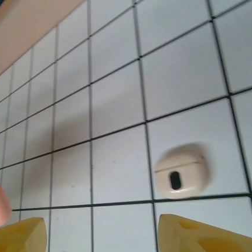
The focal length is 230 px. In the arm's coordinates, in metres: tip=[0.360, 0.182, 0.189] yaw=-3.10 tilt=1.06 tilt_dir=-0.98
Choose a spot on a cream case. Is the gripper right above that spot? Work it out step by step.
Cream case: at (179, 172)
Where the gripper would land: (231, 229)
Gap right in the picture ~ -0.029 m
Gap up in the picture ~ 0.055 m
Picture right, in the arm's axes = (cos(yaw), sin(yaw)) = (cos(-3.10), sin(-3.10)) = (-0.999, -0.042)
Picture up, in the arm's axes = (-sin(yaw), cos(yaw)) = (0.042, -0.999)
Move = gap right * picture right + gap up * picture up = -0.029 * (-0.999, -0.042) + 0.055 * (0.042, -0.999) = (0.031, -0.054) m
Goal = tip + move = (0.360, 0.182) + (0.031, -0.054) = (0.391, 0.128) m
Length of the move = sqrt(0.031**2 + (-0.054)**2) = 0.062 m
Lined up (within 0.02 m)? 0.062 >= 0.02, so no
